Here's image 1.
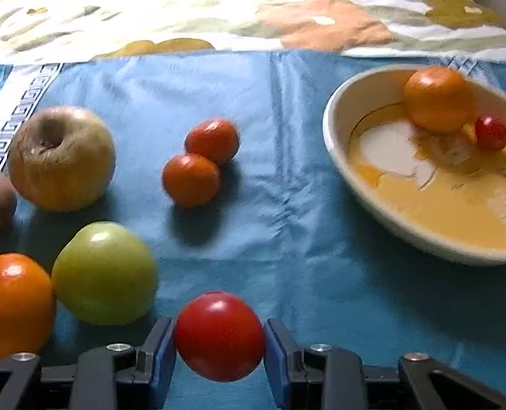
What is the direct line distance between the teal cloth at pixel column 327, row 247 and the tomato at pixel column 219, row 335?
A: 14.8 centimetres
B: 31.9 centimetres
A
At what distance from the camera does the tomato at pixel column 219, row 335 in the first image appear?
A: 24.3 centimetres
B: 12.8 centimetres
B
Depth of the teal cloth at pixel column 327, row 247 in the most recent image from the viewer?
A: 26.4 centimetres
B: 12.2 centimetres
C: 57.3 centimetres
A
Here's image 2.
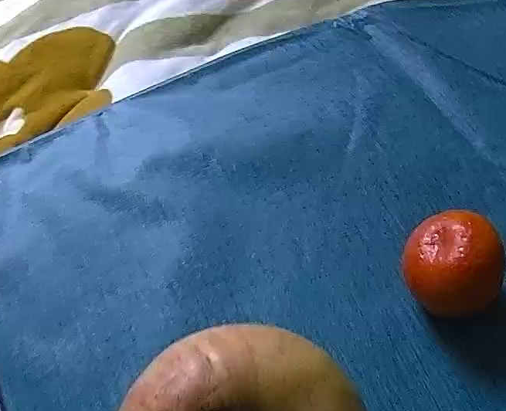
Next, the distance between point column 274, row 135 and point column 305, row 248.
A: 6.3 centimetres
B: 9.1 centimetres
A
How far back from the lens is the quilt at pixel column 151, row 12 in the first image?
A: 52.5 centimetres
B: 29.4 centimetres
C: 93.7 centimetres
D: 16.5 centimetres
C
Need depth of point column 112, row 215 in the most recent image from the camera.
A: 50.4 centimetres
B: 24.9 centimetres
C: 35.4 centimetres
B
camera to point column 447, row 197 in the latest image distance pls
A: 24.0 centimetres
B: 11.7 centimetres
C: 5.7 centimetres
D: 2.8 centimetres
A
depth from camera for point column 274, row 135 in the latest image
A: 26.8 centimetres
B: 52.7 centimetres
A
